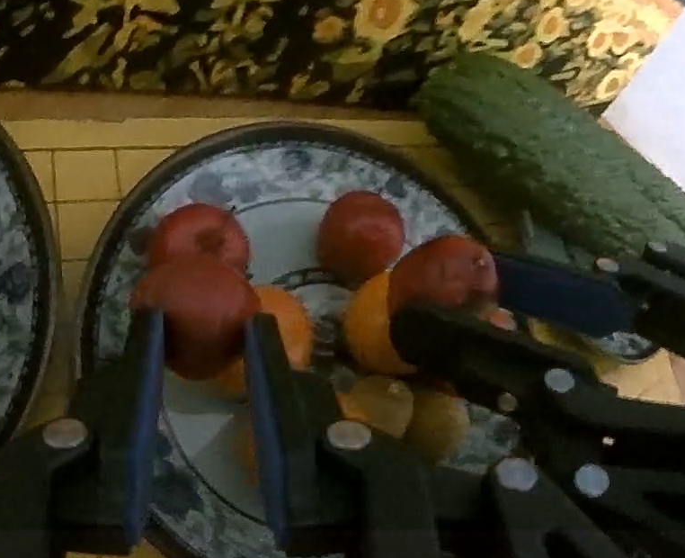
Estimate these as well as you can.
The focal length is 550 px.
What's the straight distance from point (422,252) over to point (379,393), in cm? Tell me briefly.
=> About 5.1 cm apart.
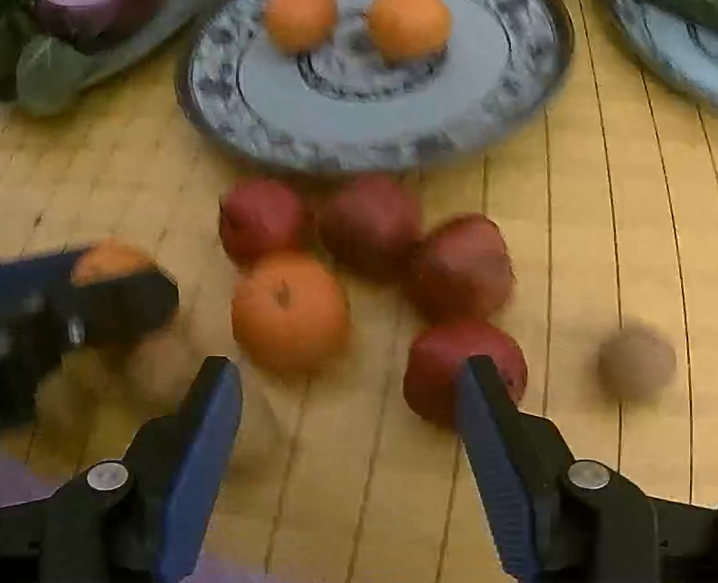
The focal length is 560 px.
What's the straight distance from point (378,499) over to point (524,48), in cm? Tell me briefly.
=> About 18.8 cm apart.
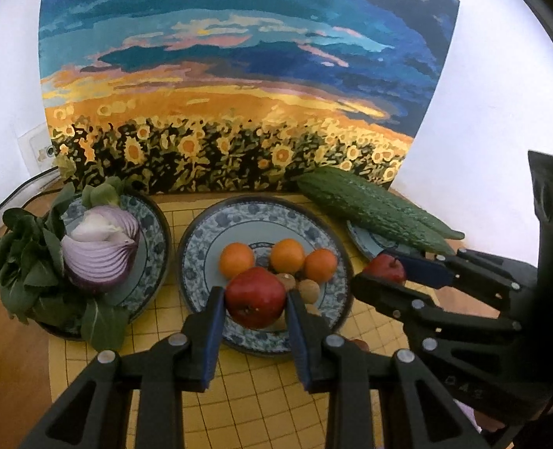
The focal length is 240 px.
What's the straight distance from point (436,153) over to point (93,104), in cm? Tell me briefly.
=> About 49.5 cm apart.
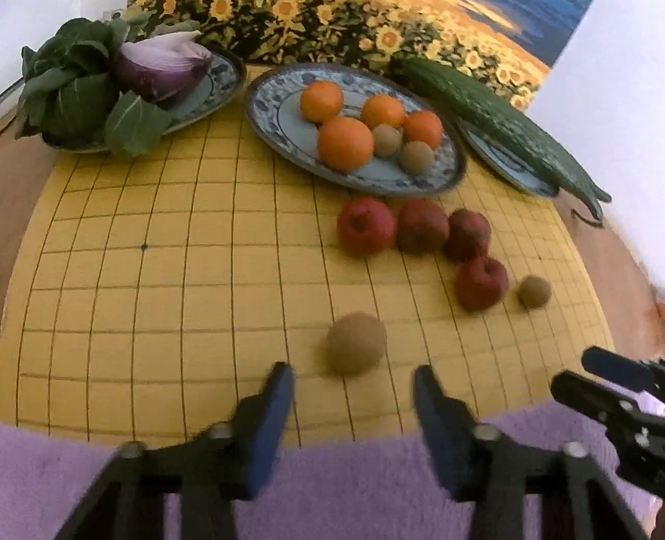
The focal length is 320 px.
What's the straight distance from point (192,214) over to point (244,428), in cm? Tell me briefly.
=> About 12.0 cm apart.
